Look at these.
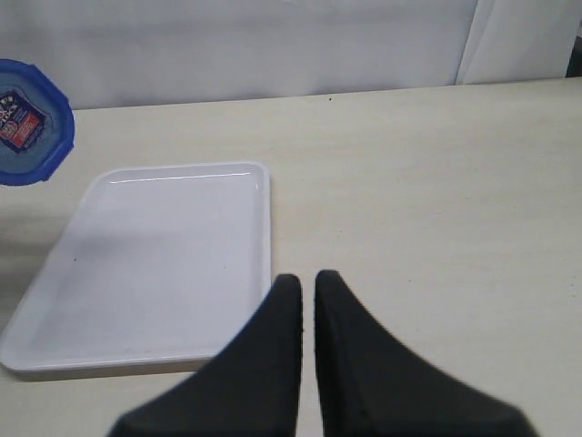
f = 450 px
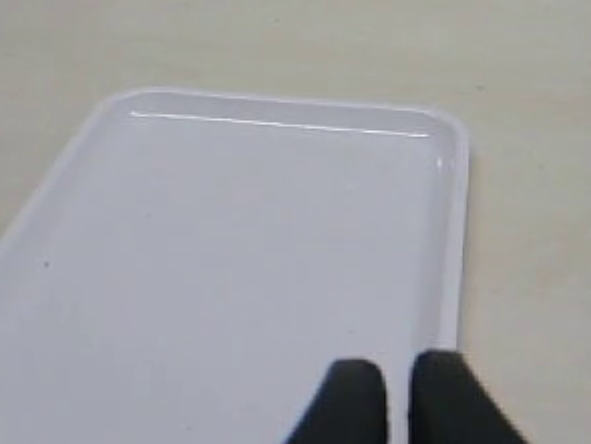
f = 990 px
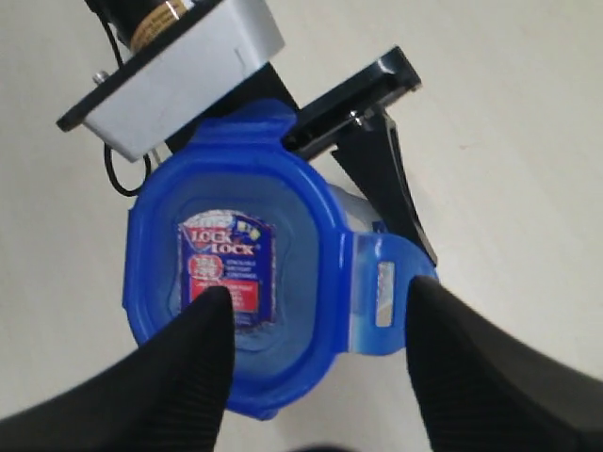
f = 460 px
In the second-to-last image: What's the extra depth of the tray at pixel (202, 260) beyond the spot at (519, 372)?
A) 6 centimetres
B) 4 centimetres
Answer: A
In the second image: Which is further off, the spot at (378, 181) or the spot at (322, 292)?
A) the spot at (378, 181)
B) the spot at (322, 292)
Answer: A
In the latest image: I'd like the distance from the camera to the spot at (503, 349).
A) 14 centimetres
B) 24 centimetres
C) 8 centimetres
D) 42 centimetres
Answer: C
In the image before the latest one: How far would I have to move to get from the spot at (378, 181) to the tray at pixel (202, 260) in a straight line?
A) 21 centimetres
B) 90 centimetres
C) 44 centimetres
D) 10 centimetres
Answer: D
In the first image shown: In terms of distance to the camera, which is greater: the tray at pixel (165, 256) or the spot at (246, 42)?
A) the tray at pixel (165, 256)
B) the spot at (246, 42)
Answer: B
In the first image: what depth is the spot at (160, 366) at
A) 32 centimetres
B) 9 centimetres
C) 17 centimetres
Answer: A
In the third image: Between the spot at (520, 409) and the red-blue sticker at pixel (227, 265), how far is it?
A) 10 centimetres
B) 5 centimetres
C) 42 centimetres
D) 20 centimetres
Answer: A
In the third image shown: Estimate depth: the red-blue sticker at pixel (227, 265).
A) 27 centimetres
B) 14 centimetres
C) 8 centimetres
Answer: B
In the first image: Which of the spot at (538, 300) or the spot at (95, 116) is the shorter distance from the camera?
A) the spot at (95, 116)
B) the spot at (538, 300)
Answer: B
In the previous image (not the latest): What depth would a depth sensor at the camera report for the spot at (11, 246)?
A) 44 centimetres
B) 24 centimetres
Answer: A
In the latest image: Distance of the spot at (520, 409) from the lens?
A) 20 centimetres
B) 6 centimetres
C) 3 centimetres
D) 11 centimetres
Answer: B
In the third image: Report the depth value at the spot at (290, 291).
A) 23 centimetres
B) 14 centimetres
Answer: B
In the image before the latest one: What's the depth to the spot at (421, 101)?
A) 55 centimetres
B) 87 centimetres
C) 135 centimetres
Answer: A
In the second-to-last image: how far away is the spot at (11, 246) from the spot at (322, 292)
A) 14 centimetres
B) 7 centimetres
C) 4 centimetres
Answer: A
